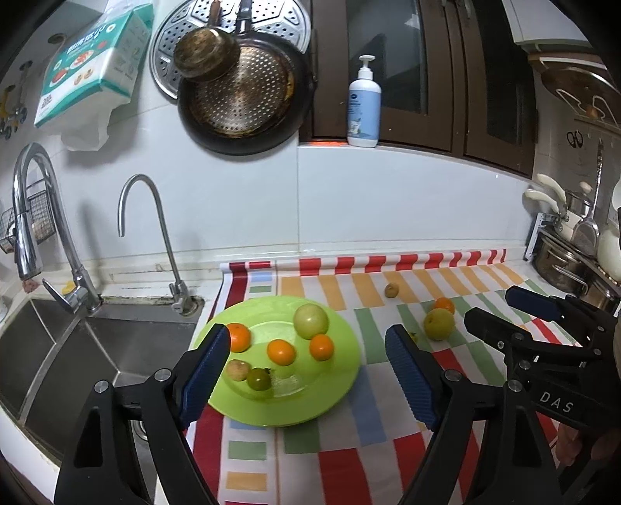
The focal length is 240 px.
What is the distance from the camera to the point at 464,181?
0.424 m

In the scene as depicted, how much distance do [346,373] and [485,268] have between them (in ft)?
1.613

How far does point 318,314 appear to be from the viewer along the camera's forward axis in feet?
1.023

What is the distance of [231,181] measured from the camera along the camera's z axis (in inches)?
15.39

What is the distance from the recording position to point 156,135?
32.4 cm

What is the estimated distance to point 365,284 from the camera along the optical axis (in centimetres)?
44.9

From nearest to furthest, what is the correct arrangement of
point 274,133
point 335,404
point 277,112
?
point 335,404, point 277,112, point 274,133

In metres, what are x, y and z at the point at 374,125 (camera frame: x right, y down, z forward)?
(0.121, -0.252, 0.370)

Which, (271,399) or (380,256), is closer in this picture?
(271,399)

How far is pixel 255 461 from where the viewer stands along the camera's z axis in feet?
0.568

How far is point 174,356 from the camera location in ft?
1.017

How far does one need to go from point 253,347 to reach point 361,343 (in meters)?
0.153

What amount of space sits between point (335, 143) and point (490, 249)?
480 millimetres

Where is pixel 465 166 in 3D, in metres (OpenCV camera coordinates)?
(0.345, -0.213, 0.406)

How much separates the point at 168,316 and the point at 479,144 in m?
0.816

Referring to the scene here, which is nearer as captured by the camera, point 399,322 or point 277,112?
point 277,112

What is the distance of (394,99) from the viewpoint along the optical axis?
0.400 metres

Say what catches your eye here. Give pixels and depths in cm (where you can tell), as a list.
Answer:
- yellow-green fruit [439,324]: 29.7 cm
- small brown fruit [391,289]: 40.3 cm
- pan [241,97]: 28.4 cm
- steel sink [97,361]
- rack [564,243]
- lime green plate [342,385]: 24.4 cm
